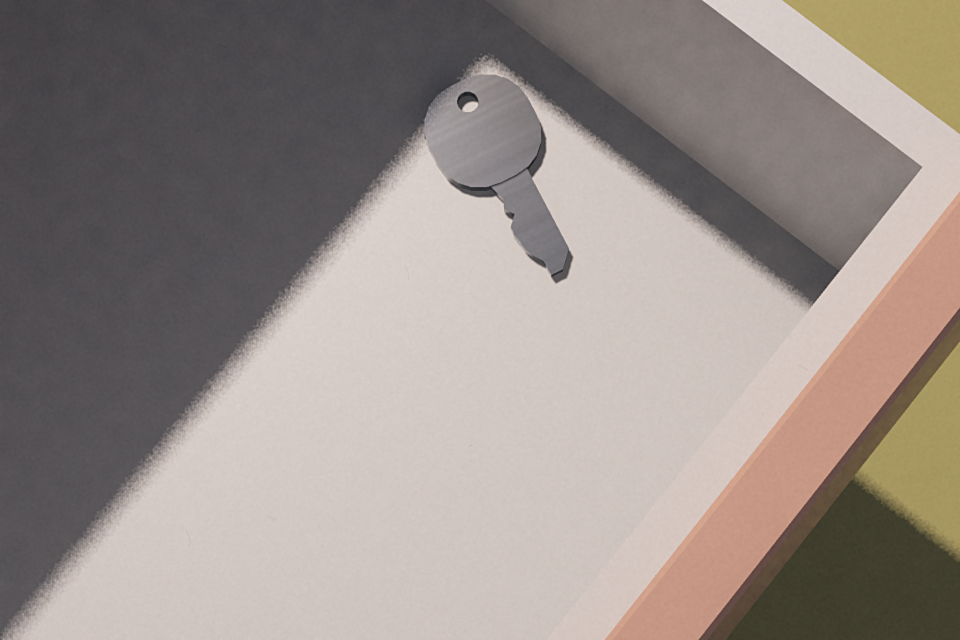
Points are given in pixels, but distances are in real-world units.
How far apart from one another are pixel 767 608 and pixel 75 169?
0.208 m

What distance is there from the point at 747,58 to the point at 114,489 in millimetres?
149

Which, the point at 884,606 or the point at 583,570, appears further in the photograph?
the point at 884,606

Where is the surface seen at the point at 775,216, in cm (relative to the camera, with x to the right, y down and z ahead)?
(5.5, -1.9, 64.7)

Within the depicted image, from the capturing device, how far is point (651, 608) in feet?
1.711

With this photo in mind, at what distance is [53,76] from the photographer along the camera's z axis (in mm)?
656

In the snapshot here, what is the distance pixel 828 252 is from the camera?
0.642 m

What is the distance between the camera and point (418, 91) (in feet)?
2.151

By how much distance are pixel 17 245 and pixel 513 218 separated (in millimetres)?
93

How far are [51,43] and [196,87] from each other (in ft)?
0.095

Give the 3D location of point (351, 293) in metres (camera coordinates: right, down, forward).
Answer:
(-0.024, -0.005, 0.648)

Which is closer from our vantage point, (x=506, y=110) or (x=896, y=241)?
(x=896, y=241)

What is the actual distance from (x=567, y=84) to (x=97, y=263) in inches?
3.71

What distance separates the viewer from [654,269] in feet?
2.127

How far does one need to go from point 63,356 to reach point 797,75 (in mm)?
160

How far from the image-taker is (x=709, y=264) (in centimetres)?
64.9

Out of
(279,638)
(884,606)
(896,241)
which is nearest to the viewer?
(896,241)

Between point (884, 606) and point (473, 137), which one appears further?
point (884, 606)

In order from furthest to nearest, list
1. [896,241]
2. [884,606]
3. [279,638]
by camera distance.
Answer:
[884,606] → [279,638] → [896,241]

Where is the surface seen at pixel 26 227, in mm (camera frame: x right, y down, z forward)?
(-85, -17, 650)

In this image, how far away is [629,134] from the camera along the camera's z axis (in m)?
0.654

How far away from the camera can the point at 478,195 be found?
65.1 cm

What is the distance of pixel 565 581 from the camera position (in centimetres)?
63.7
